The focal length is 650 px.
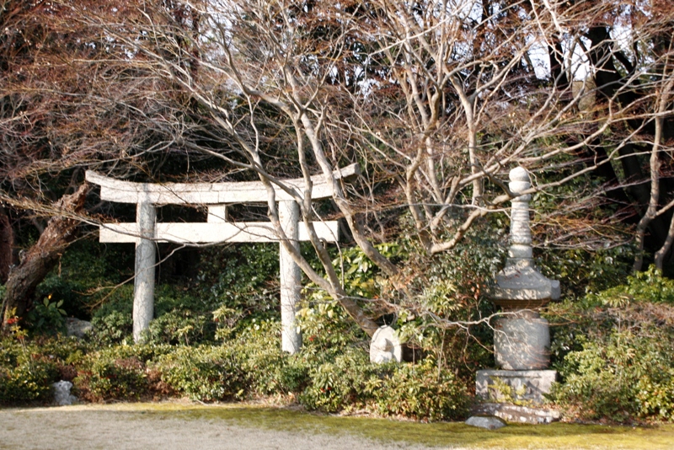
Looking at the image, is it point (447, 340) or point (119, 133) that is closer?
point (447, 340)

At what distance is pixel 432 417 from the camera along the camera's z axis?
638 centimetres

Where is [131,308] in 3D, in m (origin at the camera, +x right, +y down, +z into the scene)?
(-3.28, 1.32, 10.28)

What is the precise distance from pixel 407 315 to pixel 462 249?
1023 mm

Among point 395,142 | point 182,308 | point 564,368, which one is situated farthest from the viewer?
point 182,308

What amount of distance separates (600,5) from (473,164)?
2747 mm

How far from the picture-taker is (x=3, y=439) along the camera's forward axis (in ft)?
17.8

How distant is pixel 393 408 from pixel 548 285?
2.22 m

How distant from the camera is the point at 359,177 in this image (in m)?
9.62

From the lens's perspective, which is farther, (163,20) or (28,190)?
(28,190)

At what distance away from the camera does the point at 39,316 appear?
988 cm

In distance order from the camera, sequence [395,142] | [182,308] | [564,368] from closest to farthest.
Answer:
[564,368]
[395,142]
[182,308]

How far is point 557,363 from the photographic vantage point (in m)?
7.23

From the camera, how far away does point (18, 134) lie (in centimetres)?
1025

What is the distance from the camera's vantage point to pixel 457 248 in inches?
288

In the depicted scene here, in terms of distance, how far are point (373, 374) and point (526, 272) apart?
6.81 ft

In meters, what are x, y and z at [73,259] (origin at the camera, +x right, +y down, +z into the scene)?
(-4.83, 0.63, 11.84)

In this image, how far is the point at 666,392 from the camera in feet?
20.6

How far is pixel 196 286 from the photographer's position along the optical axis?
38.6ft

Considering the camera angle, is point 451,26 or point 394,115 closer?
point 451,26

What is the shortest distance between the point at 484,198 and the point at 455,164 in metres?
0.87

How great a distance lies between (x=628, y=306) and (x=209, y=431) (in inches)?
182

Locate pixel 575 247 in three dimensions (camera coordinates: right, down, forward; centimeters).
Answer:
(284, 27, 771)
